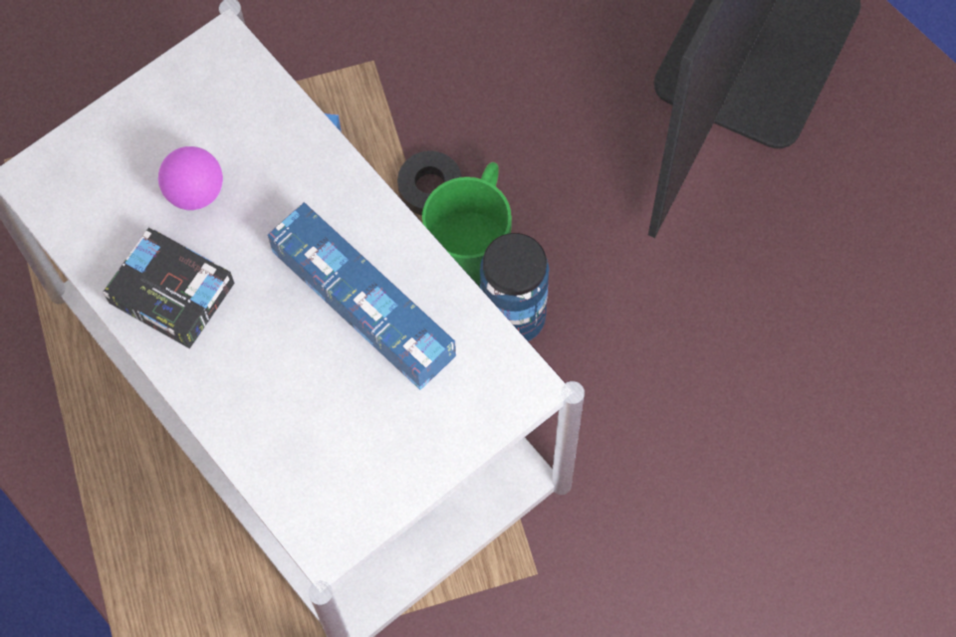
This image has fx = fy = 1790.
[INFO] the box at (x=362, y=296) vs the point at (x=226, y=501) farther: the point at (x=226, y=501)
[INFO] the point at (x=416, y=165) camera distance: 1.91 m
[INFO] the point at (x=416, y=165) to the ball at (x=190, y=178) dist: 0.41 m
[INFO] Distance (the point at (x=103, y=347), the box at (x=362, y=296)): 0.43 m
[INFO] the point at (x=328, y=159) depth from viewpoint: 1.61 m
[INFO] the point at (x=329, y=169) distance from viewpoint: 1.61 m
